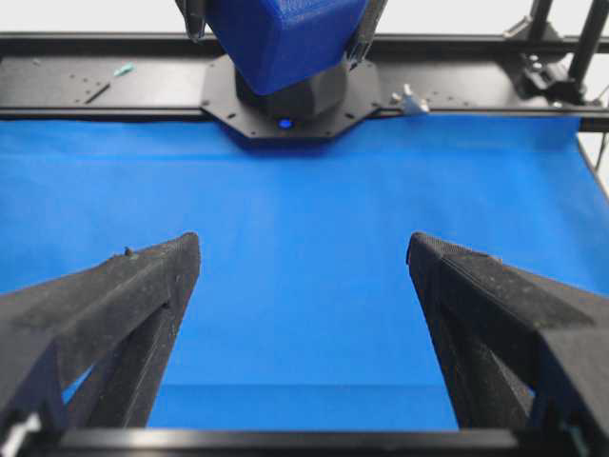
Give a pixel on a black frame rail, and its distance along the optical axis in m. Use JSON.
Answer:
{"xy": [94, 87], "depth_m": 0.707}

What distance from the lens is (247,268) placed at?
515 millimetres

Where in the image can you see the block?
[285, 37]

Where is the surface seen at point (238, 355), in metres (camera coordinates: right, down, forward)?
(-0.042, 0.098, 0.455)

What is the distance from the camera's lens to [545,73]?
2.388 feet

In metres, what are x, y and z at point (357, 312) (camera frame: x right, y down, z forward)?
(0.051, 0.070, 0.485)

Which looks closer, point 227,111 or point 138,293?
point 138,293

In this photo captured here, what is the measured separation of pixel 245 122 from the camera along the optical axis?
0.621m

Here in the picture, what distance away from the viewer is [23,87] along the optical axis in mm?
707

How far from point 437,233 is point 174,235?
23.6 centimetres

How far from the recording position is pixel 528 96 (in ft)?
2.315

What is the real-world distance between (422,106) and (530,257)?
0.207m

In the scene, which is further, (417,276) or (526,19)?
(526,19)

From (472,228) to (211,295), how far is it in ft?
0.798

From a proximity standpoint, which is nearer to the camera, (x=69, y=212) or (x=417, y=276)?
(x=417, y=276)

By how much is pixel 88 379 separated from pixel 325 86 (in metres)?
0.527

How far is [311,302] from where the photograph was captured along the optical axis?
0.491 metres

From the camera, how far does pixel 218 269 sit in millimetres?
514

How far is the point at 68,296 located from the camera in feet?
0.359
